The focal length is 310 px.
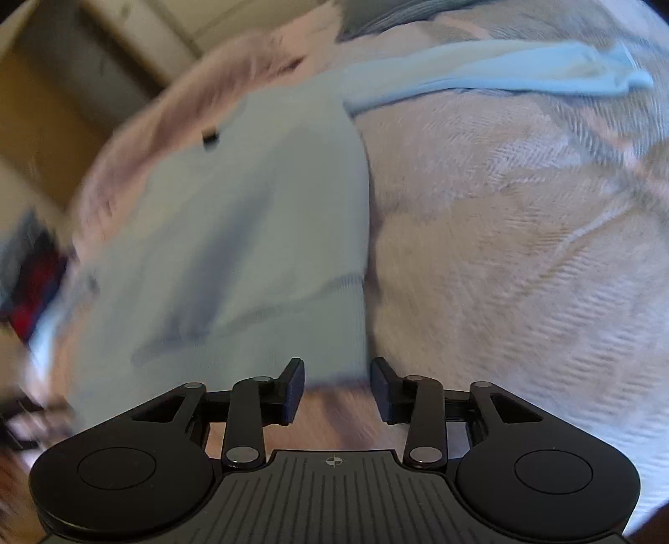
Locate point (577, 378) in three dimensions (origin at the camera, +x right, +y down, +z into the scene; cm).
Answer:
(11.3, 3.8, 10.4)

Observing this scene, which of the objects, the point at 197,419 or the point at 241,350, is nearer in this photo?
the point at 197,419

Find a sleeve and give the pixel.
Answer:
(501,70)

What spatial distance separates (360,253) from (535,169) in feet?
0.434

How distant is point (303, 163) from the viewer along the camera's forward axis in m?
0.272

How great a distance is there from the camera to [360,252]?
198 millimetres

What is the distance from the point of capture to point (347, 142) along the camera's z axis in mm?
260

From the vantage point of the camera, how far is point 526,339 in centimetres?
12.5

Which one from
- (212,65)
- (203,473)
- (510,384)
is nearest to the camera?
(203,473)

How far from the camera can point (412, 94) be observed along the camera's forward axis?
25.8 centimetres

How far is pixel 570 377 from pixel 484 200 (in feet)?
0.376

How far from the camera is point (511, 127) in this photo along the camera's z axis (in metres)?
0.179

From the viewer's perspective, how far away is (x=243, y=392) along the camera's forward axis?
0.286 feet

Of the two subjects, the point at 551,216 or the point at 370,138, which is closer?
the point at 551,216

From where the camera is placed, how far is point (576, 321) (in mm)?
112

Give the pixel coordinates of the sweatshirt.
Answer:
(251, 234)

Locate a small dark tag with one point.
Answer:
[210, 136]

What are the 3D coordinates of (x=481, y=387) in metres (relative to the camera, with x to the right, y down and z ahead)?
(0.048, 0.029, 0.086)

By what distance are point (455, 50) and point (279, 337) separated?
38.1 cm

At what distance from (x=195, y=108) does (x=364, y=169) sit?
1.861 feet
